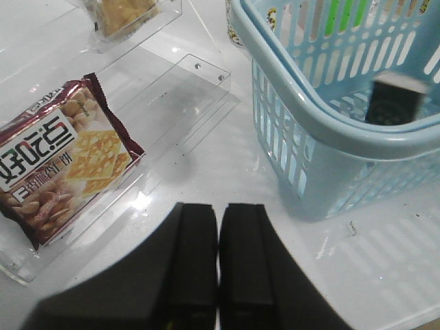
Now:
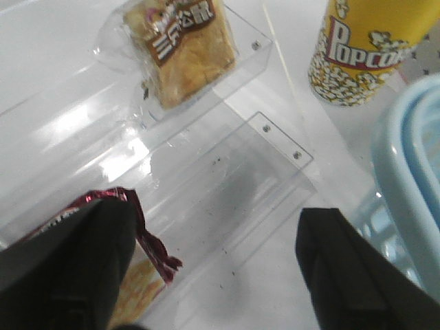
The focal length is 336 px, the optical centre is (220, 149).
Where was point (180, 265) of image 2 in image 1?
[143, 152]
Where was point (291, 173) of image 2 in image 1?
[221, 94]
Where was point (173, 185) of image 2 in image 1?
[133, 114]
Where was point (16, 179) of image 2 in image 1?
hidden
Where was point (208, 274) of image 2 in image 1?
[166, 160]
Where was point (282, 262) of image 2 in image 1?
[219, 145]
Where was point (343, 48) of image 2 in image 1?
out of view
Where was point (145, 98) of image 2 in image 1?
[96, 30]
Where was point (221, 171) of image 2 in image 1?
[168, 100]
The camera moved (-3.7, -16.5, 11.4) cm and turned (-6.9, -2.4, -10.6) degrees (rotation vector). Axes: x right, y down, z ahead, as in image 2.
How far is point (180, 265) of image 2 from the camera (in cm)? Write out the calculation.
Same point in image 1: (143, 152)
Lens distortion: small
Without the rotation = (143, 152) rotated by (6.9, 2.4, 10.6) degrees = (162, 99)
Parallax in y = 99 - 265 = -166 px
Pixels from centre = 99 - 149 = -50 px
Depth = (focal length · move down - pixels from centre · move ahead) / parallax = (336 · (-16.5) - (-50) · 11.4) / (-166) = (-5544 - (-570)) / (-166) = -4974 / (-166) = 30.0 cm
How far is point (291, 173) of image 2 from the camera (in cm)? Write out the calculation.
Same point in image 1: (221, 94)
Lens distortion: small
Without the rotation = (221, 94) rotated by (6.9, 2.4, 10.6) degrees = (249, 54)
Parallax in y = 54 - 173 = -119 px
Pixels from centre = 54 - 149 = -95 px
Depth = (focal length · move down - pixels from centre · move ahead) / parallax = (336 · (-16.5) - (-95) · 11.4) / (-119) = (-5544 - (-1083)) / (-119) = -4461 / (-119) = 37.5 cm
